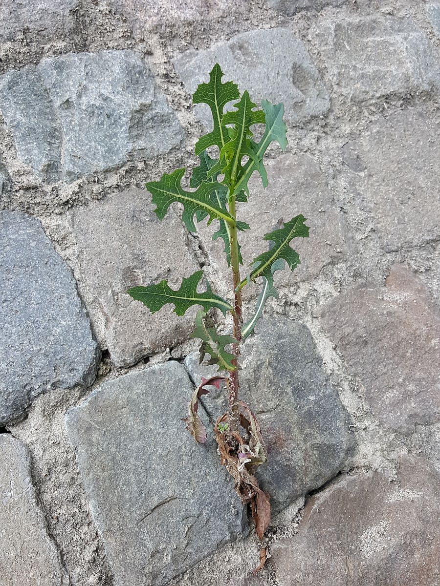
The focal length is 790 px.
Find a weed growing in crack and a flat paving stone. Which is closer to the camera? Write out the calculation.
Weed growing in crack: pixel (219, 208), depth ≈ 54.6 cm
Flat paving stone: pixel (287, 409), depth ≈ 69.2 cm
Depths: 54.6 < 69.2
Closer: weed growing in crack
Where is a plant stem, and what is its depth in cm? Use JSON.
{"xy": [237, 322], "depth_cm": 58.8}
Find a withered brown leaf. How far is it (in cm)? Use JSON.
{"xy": [193, 407], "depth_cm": 63.5}
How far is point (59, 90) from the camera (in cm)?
76.6
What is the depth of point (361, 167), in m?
0.824
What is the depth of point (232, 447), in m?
0.644
